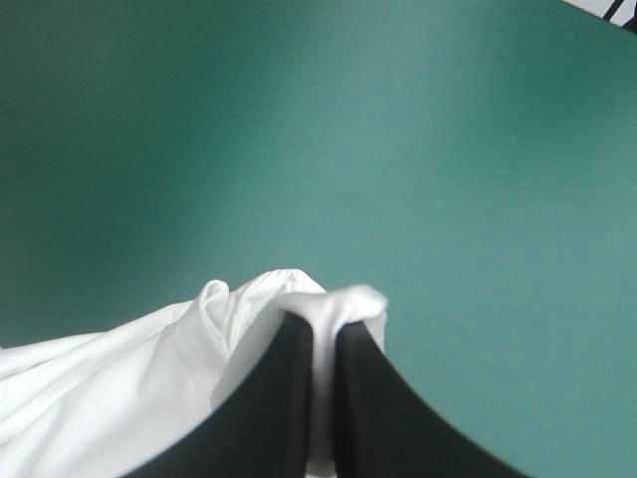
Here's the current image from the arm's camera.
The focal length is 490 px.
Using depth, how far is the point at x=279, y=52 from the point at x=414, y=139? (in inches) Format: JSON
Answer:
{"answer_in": 4.6}
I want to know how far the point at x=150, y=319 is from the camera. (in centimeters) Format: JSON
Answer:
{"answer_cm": 28.9}
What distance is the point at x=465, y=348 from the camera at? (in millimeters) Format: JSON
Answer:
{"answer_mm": 310}
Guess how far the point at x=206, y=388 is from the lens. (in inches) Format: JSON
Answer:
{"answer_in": 10.6}
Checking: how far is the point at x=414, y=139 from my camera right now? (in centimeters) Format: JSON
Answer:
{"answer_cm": 35.2}
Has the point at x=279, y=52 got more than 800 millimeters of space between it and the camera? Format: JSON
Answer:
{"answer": false}
